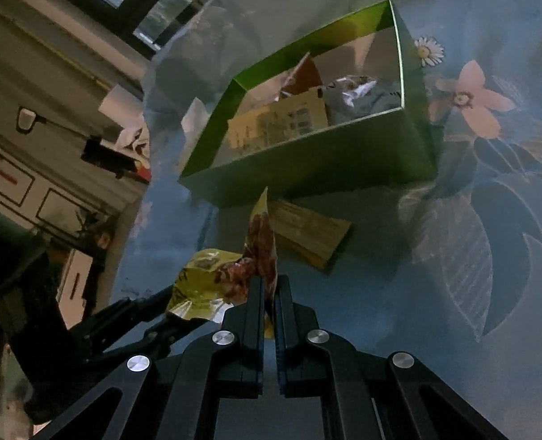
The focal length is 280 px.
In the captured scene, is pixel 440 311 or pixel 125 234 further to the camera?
pixel 125 234

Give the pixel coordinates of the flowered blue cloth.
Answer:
(514, 242)

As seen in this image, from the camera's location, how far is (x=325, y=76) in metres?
0.315

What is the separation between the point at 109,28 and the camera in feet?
3.272

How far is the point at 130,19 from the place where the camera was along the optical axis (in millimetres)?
981

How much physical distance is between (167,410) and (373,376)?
0.054 m

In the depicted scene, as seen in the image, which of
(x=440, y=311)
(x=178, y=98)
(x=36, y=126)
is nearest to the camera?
(x=440, y=311)

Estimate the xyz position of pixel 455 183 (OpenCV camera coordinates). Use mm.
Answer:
(127, -24, 158)

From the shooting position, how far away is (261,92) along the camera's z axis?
1.230 feet

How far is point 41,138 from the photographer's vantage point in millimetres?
1435

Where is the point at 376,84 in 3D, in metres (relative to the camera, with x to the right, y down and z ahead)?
(0.093, -0.118, 0.209)

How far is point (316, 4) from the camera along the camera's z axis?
403mm

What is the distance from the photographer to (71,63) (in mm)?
957

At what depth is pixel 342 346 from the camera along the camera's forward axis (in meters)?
0.074

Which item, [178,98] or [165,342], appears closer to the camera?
[165,342]

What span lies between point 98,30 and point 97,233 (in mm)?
1722

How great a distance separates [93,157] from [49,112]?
56.4 cm

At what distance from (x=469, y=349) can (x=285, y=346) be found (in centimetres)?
11.2

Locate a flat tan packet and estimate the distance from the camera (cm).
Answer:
[308,233], 22.0 cm
